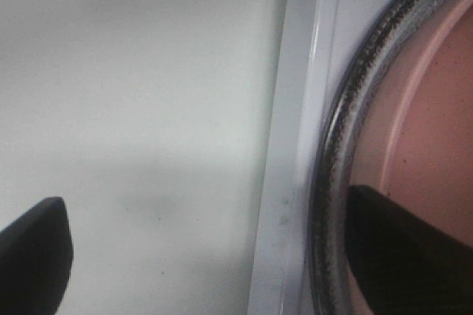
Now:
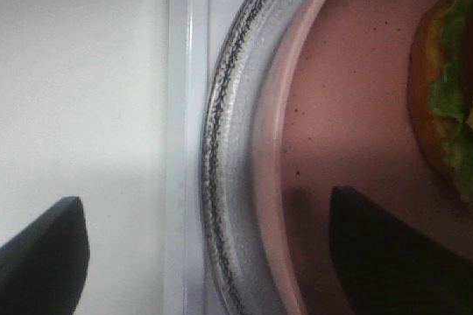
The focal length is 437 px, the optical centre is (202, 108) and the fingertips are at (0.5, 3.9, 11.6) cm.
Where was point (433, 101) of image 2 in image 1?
out of view
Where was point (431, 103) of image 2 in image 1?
out of view
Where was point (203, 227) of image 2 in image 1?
[309, 244]
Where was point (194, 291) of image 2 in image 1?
[289, 302]
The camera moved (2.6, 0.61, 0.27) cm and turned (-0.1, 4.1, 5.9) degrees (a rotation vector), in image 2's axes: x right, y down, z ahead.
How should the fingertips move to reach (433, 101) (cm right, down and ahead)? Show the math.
Same point in image 1: out of view, so can't triangulate
Estimated depth ≈ 18.2 cm
Right of the camera = (x − centre x) × depth ÷ focal length = (433 − 202) × 18.2 ÷ 437 = 9.6 cm
Down from the camera = (y − centre y) × depth ÷ focal length = (101 − 108) × 18.2 ÷ 437 = -0.3 cm
From the fingertips = (right, down, depth) − fingertips = (9.6, -0.3, 18.2) − (0.5, 3.9, 11.6) = (9.1, -4.2, 6.6) cm
Between the fingers? no
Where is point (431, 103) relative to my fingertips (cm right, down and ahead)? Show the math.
Same point in image 1: out of view, so can't triangulate
Estimated depth ≈ 18.2 cm
Right of the camera = (x − centre x) × depth ÷ focal length = (431 − 202) × 18.2 ÷ 437 = 9.5 cm
Down from the camera = (y − centre y) × depth ÷ focal length = (103 − 108) × 18.2 ÷ 437 = -0.2 cm
From the fingertips = (right, down, depth) − fingertips = (9.5, -0.2, 18.2) − (0.5, 3.9, 11.6) = (9.0, -4.1, 6.6) cm
Between the fingers? no
